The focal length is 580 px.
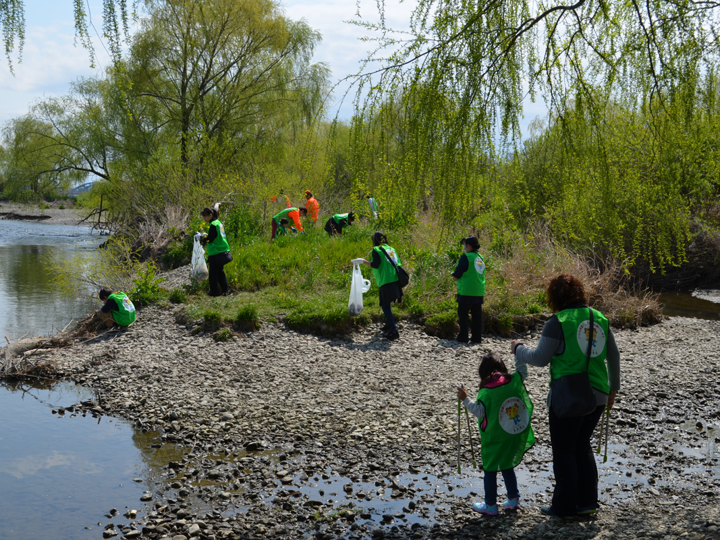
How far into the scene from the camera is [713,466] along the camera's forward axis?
593 centimetres

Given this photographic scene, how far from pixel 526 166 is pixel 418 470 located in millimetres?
12615

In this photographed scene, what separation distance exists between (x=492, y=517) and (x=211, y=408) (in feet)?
13.1

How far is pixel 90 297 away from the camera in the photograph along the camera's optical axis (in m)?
13.2

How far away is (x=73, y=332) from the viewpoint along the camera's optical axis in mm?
10986

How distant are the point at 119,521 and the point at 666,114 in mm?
5584

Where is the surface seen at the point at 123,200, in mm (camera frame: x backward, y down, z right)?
(-22293, -2711, -9261)

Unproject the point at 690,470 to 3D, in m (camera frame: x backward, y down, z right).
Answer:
(-5.81, 1.99, 3.28)

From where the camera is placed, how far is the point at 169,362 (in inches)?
357

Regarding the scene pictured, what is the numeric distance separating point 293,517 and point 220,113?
20565 millimetres

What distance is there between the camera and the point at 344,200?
82.5 feet

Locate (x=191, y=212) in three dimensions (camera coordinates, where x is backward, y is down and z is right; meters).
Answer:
(-19.21, -1.92, -5.66)

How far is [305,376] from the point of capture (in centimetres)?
853

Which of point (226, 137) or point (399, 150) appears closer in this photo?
point (399, 150)

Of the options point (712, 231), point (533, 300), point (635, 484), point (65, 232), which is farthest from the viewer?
point (65, 232)

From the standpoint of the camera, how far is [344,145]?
2777cm

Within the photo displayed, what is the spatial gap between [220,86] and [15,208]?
4178cm

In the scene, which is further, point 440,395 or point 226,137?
point 226,137

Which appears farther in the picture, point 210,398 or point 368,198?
point 368,198

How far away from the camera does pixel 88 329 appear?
438 inches

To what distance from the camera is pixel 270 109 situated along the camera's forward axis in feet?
77.9

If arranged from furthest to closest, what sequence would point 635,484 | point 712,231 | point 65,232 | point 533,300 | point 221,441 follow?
point 65,232
point 712,231
point 533,300
point 221,441
point 635,484

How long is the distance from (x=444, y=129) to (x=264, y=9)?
70.8 feet
